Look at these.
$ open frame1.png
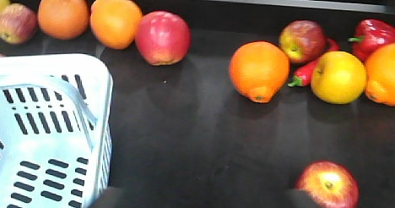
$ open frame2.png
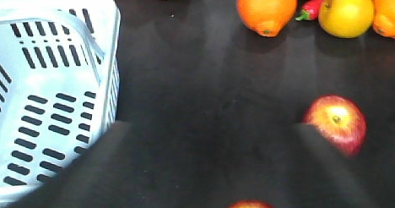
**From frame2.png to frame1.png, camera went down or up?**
up

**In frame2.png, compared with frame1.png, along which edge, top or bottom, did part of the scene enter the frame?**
bottom

